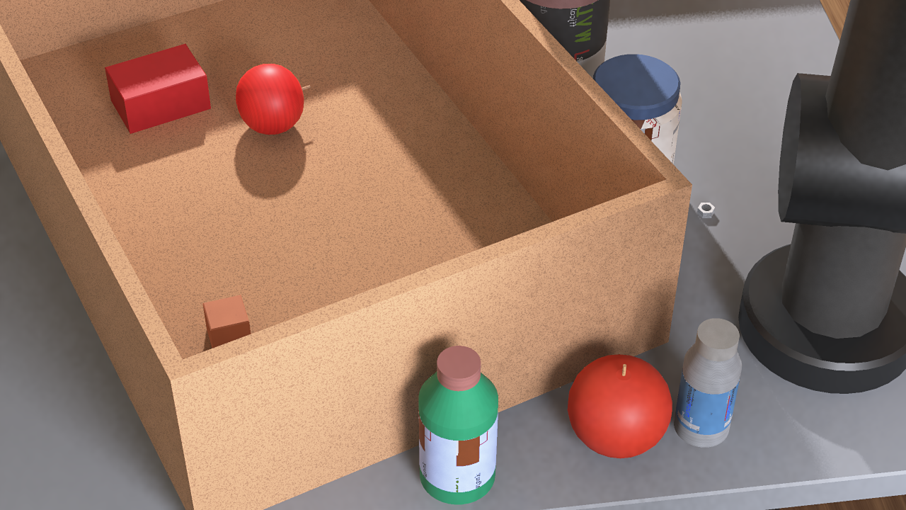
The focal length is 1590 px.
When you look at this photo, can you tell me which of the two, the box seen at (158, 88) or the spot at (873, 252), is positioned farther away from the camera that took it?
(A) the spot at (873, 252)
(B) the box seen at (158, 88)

B

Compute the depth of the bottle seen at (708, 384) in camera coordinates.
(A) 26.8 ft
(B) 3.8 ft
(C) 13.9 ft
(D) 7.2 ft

B

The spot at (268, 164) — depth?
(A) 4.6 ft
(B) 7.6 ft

A

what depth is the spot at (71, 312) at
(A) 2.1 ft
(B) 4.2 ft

B

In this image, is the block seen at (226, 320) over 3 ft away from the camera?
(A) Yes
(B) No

A

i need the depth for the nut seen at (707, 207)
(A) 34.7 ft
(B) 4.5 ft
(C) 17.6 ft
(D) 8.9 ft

B

